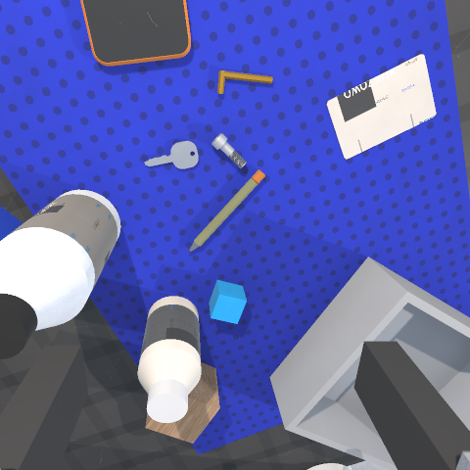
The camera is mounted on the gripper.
To point right at the card at (383, 107), I need to shift 14.8 centimetres right and 7.6 centimetres up.
The off-center distance of the bottle at (170, 357) from the gripper centerline is 3.4 centimetres left.
The straight-line distance between the gripper tips and the bottle at (40, 273) is 12.5 centimetres.
The end effector reaches the bolt at (228, 150) with its fingertips after moving 1.5 centimetres right, 4.3 centimetres up and 20.0 centimetres forward.
